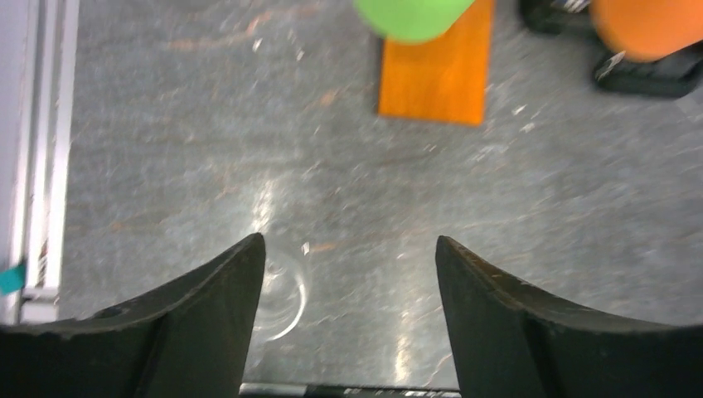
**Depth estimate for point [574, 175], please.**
44.5 cm

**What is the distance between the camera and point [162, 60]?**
38.4 cm

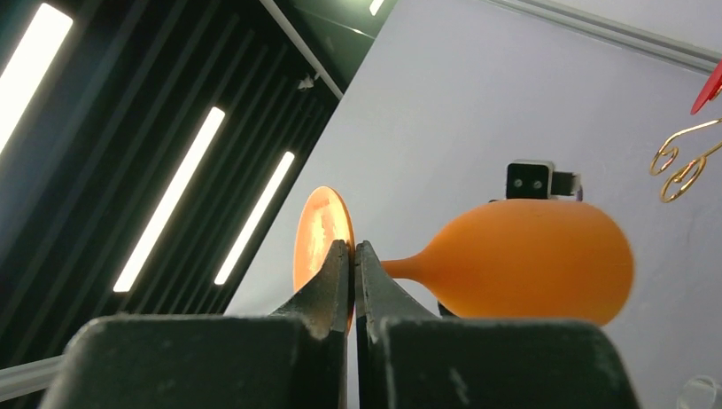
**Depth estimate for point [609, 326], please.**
74.0 cm

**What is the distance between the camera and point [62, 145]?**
153.8 cm

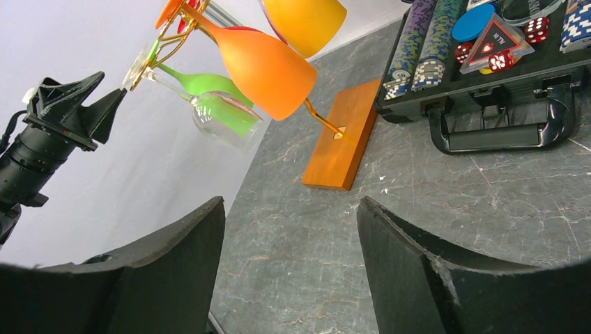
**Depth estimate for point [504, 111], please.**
32.0 cm

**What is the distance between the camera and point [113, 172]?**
76.5 cm

